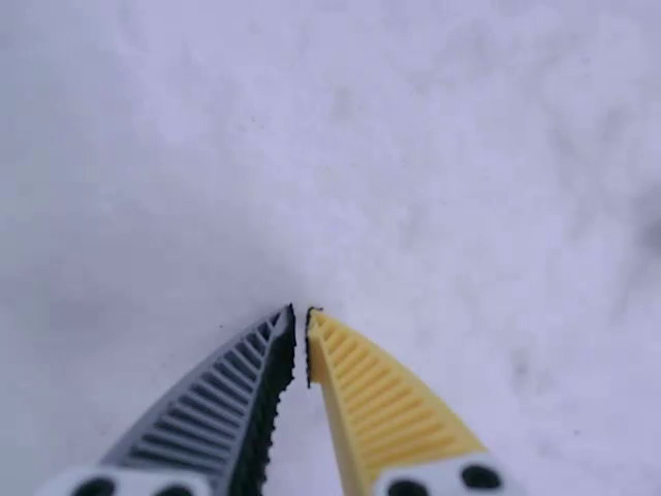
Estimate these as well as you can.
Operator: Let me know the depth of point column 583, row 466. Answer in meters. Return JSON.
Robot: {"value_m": 0.136}
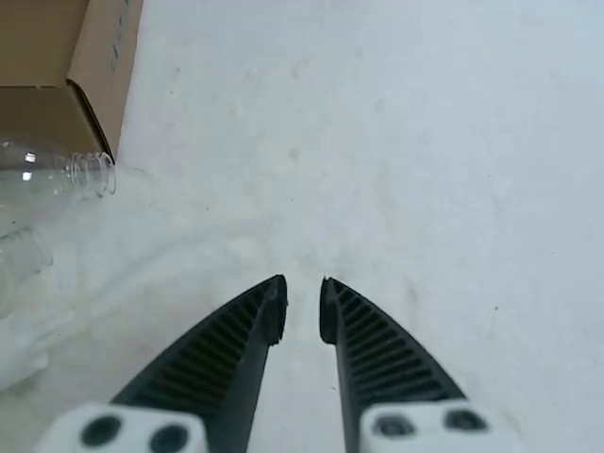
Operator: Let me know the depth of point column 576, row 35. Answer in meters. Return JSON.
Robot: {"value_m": 0.384}
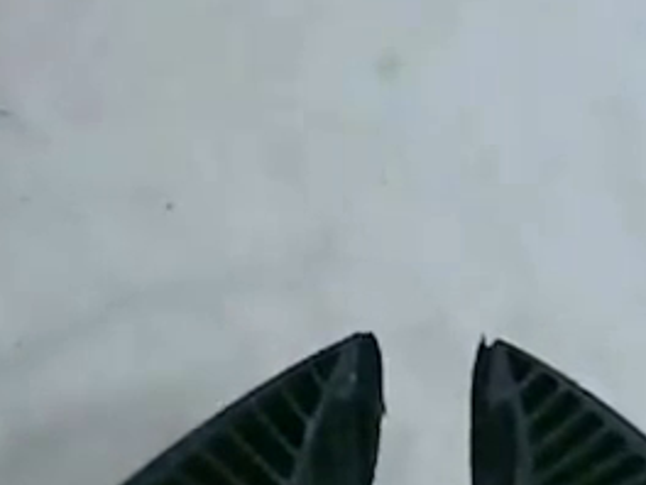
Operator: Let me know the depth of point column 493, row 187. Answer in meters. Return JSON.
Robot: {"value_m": 0.261}
